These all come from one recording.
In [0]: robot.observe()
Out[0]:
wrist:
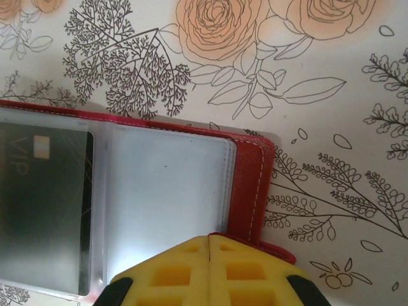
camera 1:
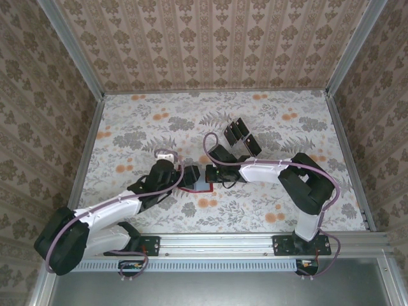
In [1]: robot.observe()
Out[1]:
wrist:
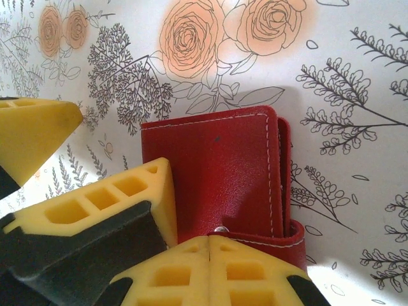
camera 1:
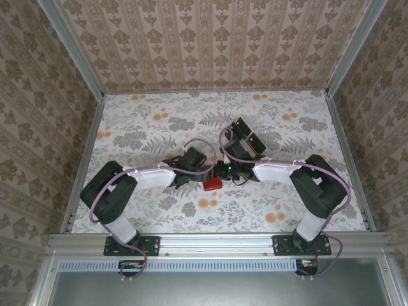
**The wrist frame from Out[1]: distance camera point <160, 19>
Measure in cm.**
Around 13.1 centimeters

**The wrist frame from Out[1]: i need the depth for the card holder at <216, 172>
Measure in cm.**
Around 10.1 centimeters

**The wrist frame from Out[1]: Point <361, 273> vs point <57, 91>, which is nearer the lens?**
Point <361, 273>

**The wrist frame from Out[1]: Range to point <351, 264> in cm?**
Around 9.0 centimeters

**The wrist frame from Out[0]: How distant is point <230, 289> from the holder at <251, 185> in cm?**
Around 4.4 centimeters

